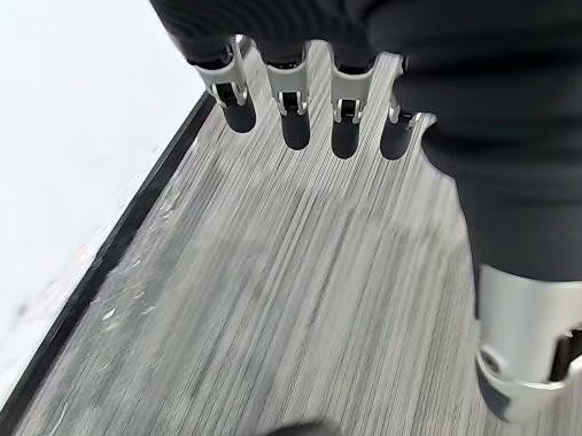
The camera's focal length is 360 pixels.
Input: For this image, determine the depth of the spot at pixel (107, 298). Answer in m.
Output: 0.588
Input: What's the distance to the spot at pixel (110, 55) from the camera position? Answer in m.
Output: 0.484
Input: In this picture, how far from the camera is the spot at pixel (148, 88)? Answer in m.
Output: 0.560
Input: Could you work out the distance between the spot at pixel (85, 90) and the spot at pixel (148, 88)? Answer in m.
Output: 0.107
